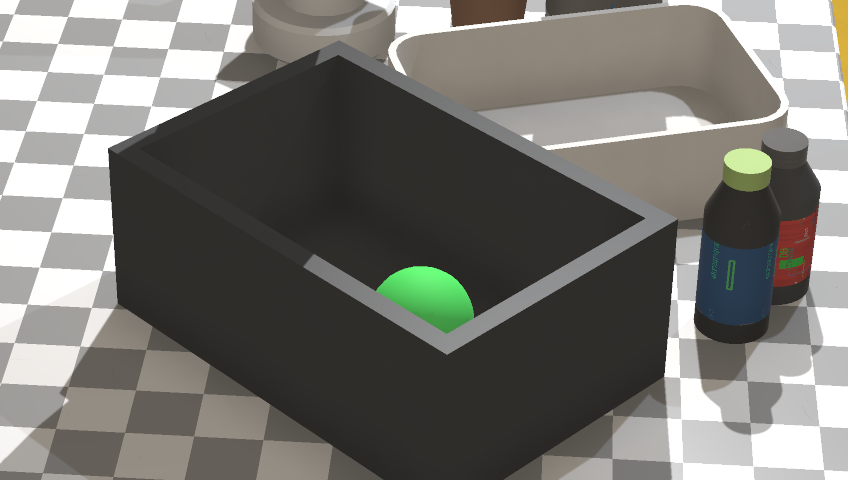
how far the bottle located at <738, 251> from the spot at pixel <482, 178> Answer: 0.6 ft
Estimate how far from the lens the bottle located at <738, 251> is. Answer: 5.2 ft
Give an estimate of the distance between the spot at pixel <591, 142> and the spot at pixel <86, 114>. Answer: 1.3 ft
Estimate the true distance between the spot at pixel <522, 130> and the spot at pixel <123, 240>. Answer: 1.2 ft
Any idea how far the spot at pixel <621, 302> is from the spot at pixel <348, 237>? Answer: 0.9 ft
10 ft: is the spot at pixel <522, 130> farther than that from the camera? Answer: no
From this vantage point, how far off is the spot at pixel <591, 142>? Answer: 5.6 ft
